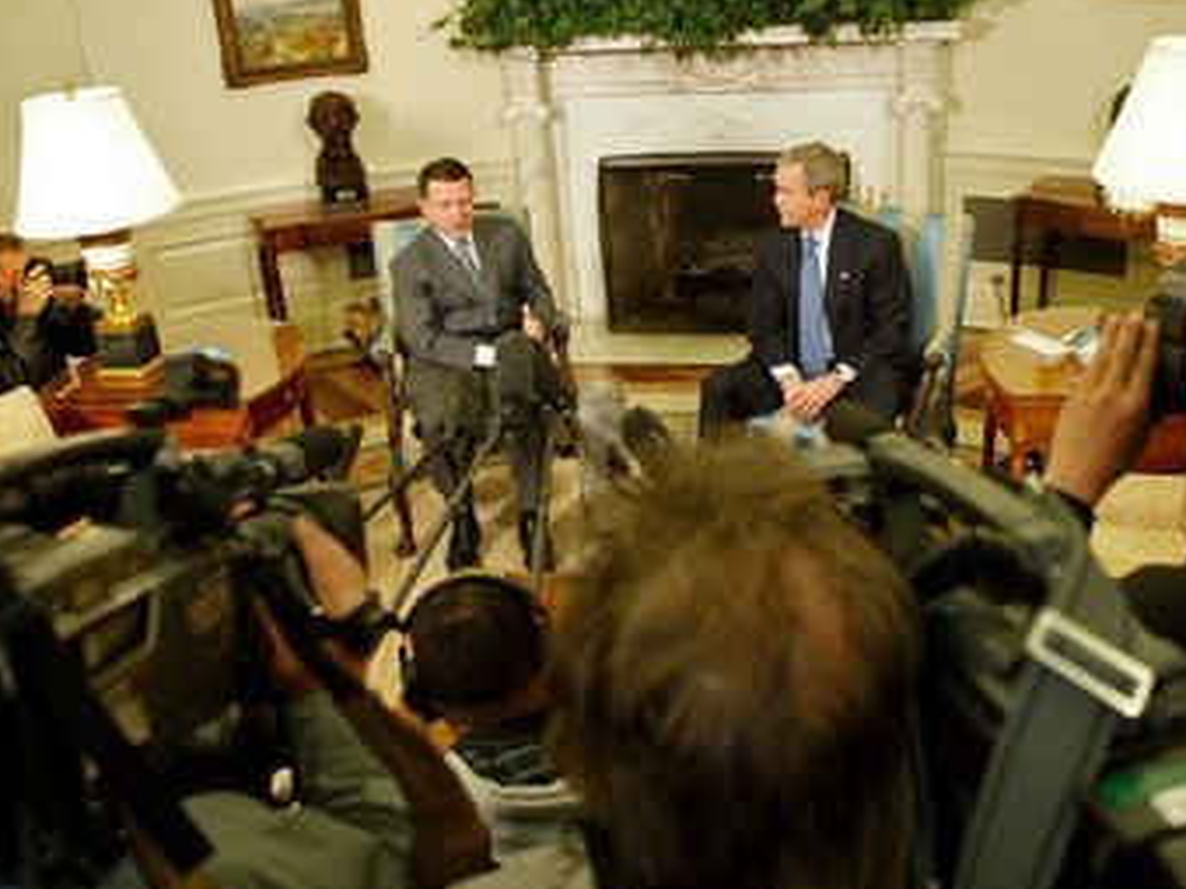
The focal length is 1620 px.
Q: Do you know how wide the boom microphone seen at 288,460 is in cm? A rough figure will do. Leave out the unit.
A: 5
Q: Along its longest axis, how long is the table lamp seen at 96,208 in cm? A rough figure will do. Leave out the unit.
A: 76
Q: the table lamp seen at 96,208 how wide
(Unit: cm) A rough figure will do. Leave out the unit.
A: 42
